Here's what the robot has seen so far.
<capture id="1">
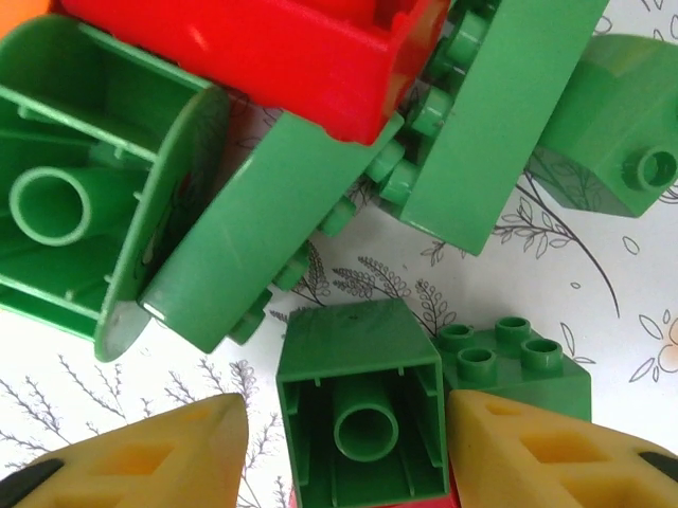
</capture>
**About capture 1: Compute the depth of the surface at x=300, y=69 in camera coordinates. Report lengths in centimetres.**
approximately 6.1 centimetres

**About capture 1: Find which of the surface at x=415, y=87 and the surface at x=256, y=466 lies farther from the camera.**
the surface at x=256, y=466

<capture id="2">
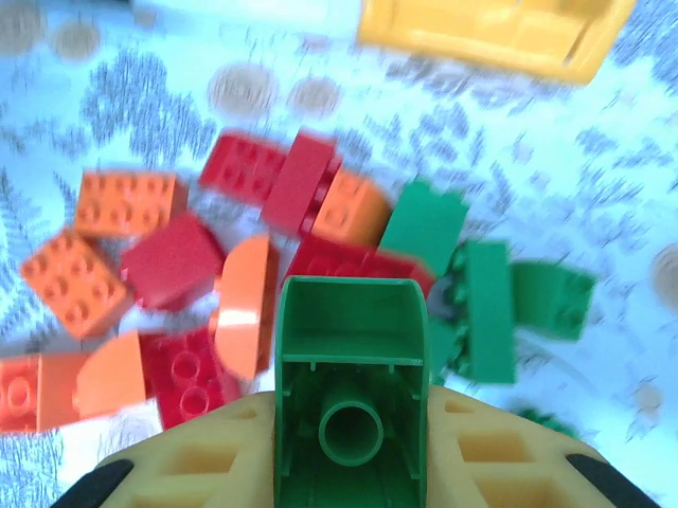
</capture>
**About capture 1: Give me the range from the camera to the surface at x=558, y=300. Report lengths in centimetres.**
approximately 12.3 centimetres

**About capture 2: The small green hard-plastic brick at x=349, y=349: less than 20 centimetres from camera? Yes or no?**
yes

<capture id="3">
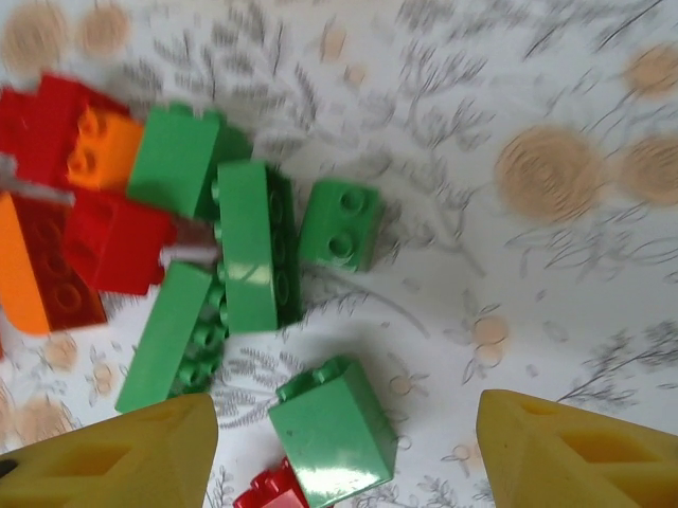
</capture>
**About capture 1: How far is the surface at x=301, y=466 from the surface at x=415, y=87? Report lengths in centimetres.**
approximately 8.8 centimetres

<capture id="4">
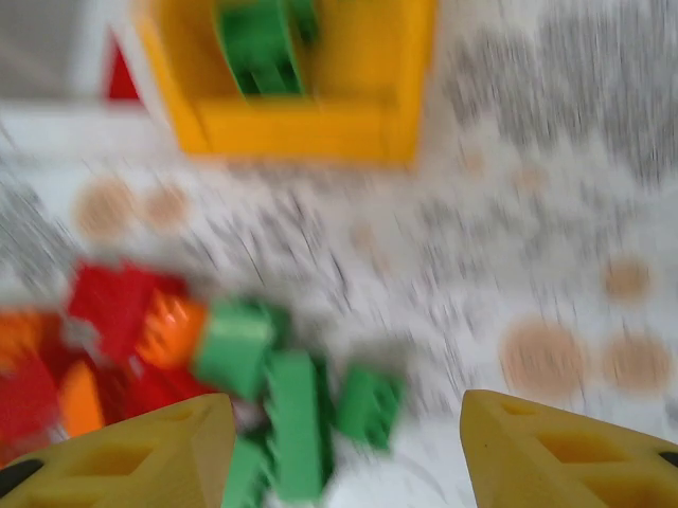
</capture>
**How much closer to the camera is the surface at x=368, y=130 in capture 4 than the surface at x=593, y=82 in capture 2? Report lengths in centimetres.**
4.4 centimetres

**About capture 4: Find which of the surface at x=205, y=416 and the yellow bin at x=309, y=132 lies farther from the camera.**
the yellow bin at x=309, y=132

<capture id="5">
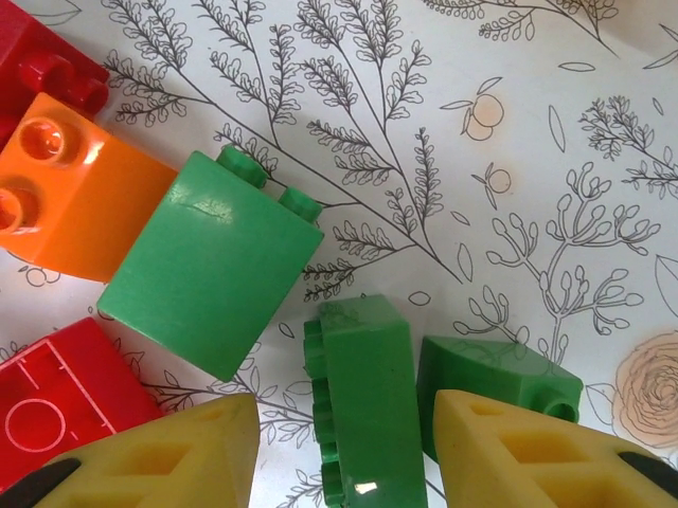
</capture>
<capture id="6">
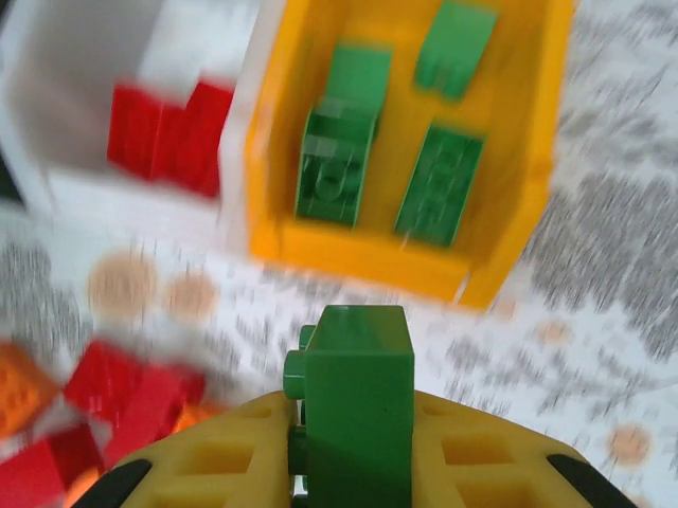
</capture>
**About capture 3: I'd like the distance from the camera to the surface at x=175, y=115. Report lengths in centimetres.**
approximately 16.0 centimetres

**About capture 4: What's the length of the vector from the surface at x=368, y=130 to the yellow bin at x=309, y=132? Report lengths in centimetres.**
approximately 2.9 centimetres

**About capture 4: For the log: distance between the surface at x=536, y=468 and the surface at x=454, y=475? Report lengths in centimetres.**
approximately 15.6 centimetres

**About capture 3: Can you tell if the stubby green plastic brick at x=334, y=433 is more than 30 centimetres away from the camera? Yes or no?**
no

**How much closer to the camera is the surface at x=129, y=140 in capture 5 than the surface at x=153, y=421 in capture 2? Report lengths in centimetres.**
9.2 centimetres

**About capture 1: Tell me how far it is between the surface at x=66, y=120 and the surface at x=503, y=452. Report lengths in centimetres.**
approximately 8.9 centimetres

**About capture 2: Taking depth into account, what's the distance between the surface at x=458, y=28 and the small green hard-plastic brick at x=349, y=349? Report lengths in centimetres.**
approximately 18.1 centimetres

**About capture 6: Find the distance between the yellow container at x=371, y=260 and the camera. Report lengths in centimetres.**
approximately 19.3 centimetres

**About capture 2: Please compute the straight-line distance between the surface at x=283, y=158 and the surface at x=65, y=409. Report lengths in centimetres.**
approximately 14.9 centimetres

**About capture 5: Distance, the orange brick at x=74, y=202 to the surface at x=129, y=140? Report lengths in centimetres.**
approximately 3.3 centimetres

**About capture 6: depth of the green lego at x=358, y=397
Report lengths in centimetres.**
approximately 7.0 centimetres

